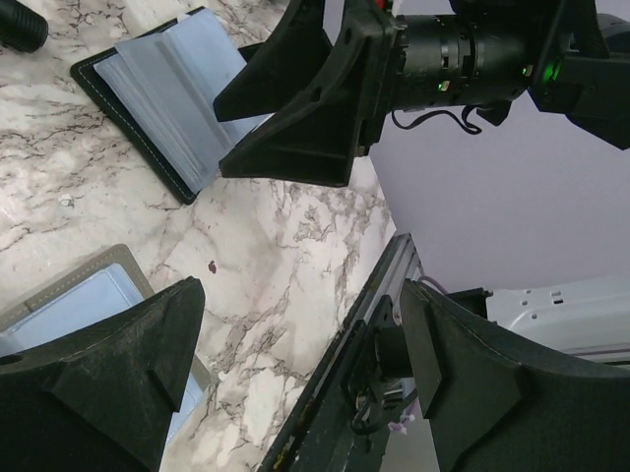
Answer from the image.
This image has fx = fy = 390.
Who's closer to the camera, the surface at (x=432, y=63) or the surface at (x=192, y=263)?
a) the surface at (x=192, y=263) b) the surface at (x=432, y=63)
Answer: b
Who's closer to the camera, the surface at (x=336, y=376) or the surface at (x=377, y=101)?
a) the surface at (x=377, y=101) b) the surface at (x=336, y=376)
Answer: a
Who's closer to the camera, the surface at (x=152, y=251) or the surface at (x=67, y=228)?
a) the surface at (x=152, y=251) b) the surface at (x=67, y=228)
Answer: b
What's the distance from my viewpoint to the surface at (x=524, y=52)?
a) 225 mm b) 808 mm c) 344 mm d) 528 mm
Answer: a
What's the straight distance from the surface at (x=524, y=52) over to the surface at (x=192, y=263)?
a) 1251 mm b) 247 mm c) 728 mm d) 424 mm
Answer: b
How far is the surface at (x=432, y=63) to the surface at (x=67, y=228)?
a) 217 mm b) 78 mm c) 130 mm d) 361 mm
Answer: a
